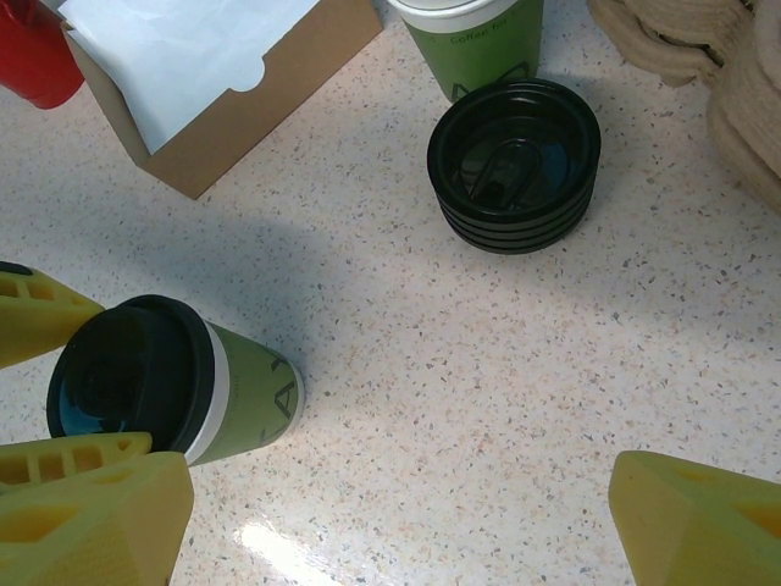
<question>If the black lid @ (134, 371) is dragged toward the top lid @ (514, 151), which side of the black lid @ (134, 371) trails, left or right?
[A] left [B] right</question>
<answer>A</answer>
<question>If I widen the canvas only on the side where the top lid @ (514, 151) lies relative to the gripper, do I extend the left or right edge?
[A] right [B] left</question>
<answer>A</answer>
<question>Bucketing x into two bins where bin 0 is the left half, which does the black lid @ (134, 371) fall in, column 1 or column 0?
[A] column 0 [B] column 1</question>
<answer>A</answer>
